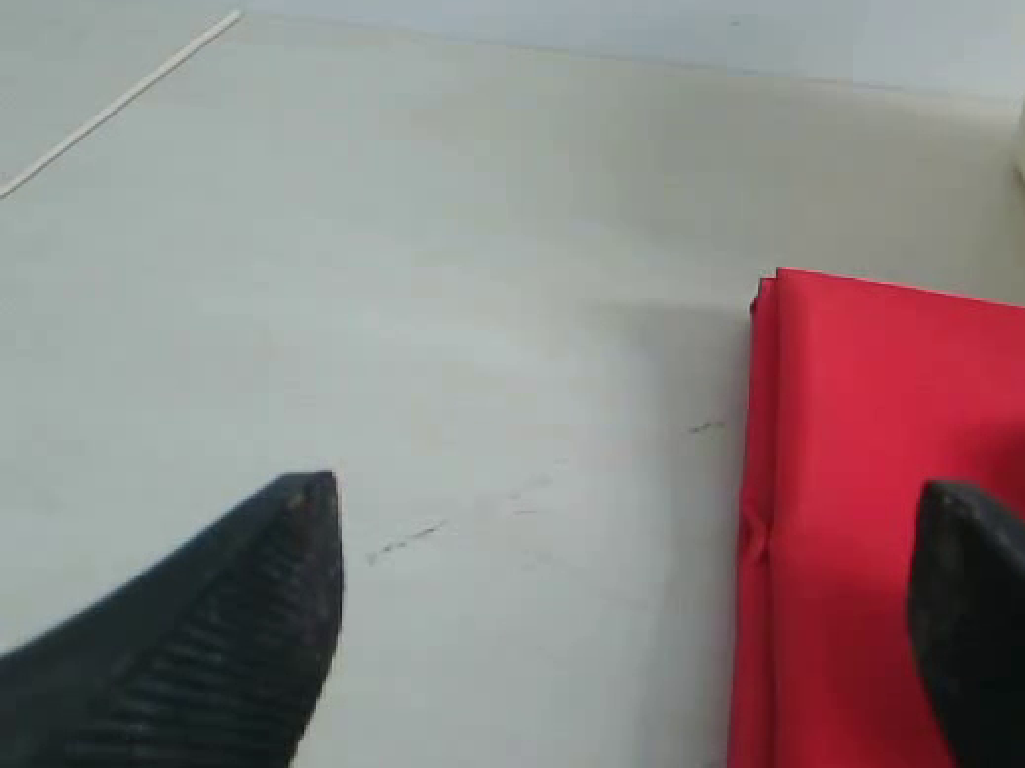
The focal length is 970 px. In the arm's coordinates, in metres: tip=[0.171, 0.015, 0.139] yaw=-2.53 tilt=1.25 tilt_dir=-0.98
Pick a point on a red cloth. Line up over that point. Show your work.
Red cloth: pixel (883, 387)
Where the gripper would land: below the image
Error right in the image: about 0.102 m
Error up in the image: about 0.185 m
Image right, in the arm's axes = (cos(yaw), sin(yaw)) = (cos(-2.53), sin(-2.53)) = (-0.819, -0.574)
Image up, in the arm's axes = (-sin(yaw), cos(yaw)) = (0.574, -0.819)
Move = error right * image right + error up * image up = 0.102 * (-0.819, -0.574) + 0.185 * (0.574, -0.819) = (0.023, -0.210) m
New position = tip + move = (0.171, 0.015) + (0.023, -0.210) = (0.194, -0.195) m
Distance to move = sqrt(0.023^2 + (-0.210)^2) = 0.211 m
Lined up to begin with (within 0.02 m)? 0.211 >= 0.02, so no
